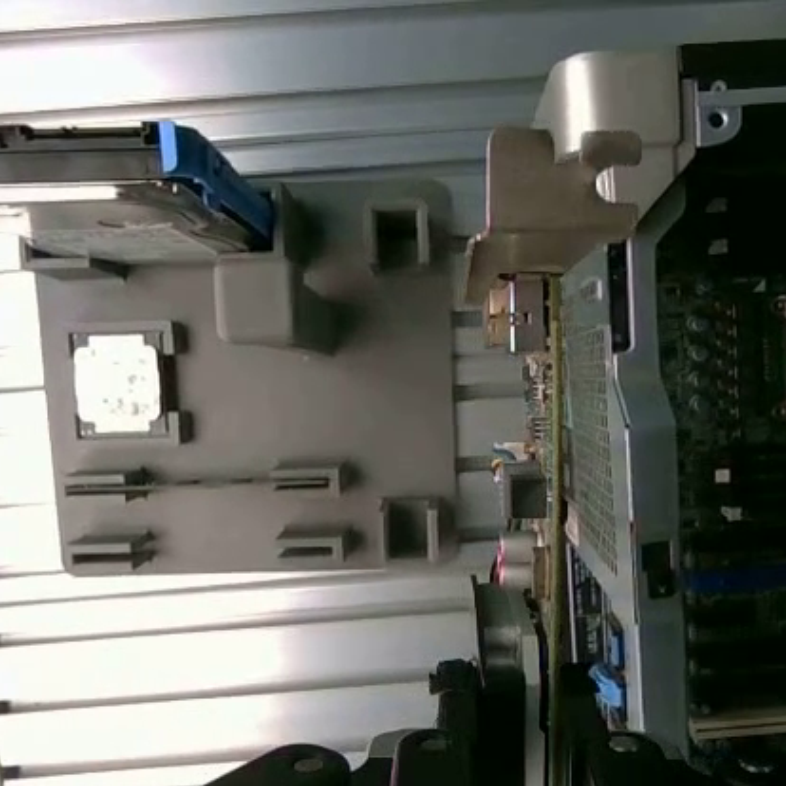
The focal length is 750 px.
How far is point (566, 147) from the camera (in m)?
0.242
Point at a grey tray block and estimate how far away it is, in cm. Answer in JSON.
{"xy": [367, 409], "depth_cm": 40.5}
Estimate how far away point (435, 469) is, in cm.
41.0
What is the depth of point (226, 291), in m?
0.261
